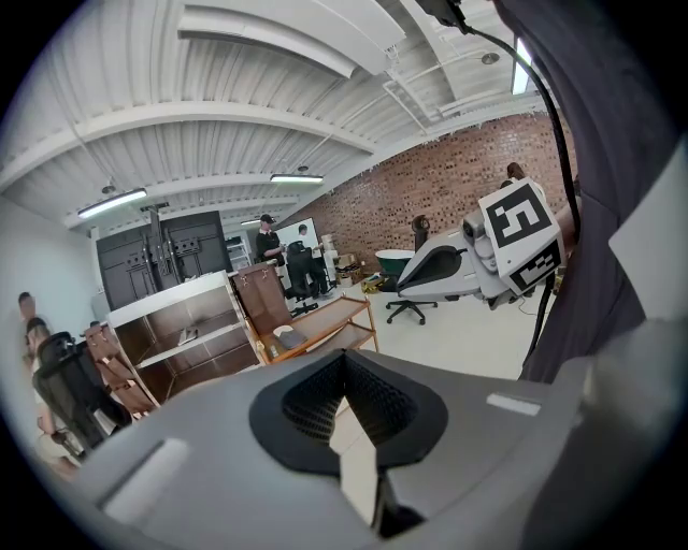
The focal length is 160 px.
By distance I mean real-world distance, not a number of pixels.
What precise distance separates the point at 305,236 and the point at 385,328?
2.60 m

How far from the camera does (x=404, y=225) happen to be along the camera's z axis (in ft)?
9.98

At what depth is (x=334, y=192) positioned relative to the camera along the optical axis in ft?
13.25

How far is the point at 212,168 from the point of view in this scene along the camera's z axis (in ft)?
6.87

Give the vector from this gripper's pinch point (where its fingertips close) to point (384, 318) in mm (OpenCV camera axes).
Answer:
(497, 529, 1905)

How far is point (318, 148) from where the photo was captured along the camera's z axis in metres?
2.69

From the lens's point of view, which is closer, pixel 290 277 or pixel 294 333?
pixel 294 333

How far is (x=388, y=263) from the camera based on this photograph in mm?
2686

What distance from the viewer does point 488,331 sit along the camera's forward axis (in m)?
1.25

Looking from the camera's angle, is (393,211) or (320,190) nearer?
(393,211)

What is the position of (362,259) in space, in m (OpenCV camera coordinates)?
(0.449, -0.351, 4.056)

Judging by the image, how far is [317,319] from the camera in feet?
3.16

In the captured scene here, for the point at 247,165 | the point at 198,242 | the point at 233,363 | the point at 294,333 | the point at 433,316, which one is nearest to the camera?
the point at 294,333

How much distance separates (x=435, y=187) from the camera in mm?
2434

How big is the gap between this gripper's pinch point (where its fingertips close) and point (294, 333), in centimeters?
76.7

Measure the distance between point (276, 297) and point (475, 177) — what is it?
3176 mm

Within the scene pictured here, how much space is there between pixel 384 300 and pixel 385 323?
0.63m

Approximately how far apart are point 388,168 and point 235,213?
487.5cm

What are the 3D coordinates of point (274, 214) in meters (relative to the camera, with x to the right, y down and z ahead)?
(-2.707, -2.280, 5.777)

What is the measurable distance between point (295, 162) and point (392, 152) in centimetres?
204.3

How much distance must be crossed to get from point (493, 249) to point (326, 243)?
14.738 ft

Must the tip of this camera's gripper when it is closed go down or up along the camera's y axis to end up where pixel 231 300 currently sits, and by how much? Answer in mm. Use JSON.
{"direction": "down", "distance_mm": 94}

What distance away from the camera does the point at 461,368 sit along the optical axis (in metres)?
1.01

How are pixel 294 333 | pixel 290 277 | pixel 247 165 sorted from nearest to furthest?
pixel 294 333, pixel 290 277, pixel 247 165

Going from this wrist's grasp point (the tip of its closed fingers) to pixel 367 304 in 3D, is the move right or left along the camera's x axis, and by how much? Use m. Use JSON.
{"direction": "right", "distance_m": 0.132}

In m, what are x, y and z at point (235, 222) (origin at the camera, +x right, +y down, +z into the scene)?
(-3.719, -1.726, 4.817)

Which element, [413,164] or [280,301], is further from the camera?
[413,164]
